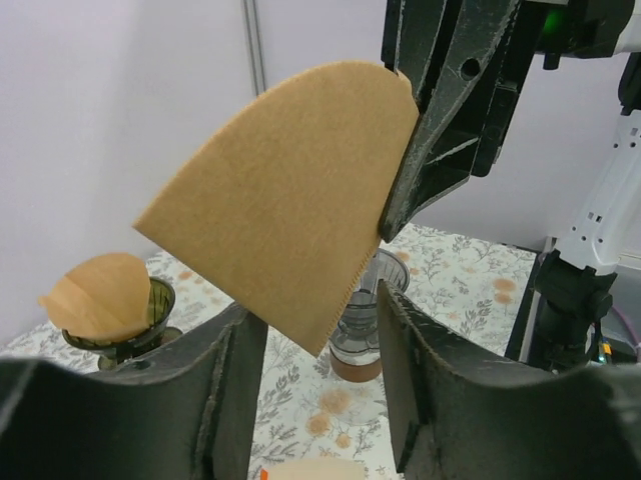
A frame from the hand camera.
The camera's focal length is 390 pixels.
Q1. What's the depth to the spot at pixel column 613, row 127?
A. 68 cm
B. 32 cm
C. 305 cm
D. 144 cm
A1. A.

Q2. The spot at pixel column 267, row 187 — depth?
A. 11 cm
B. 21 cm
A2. A.

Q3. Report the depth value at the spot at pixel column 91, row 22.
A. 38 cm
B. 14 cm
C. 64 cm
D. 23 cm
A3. C.

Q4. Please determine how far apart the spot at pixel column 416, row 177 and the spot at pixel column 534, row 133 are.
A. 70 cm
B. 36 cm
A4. A.

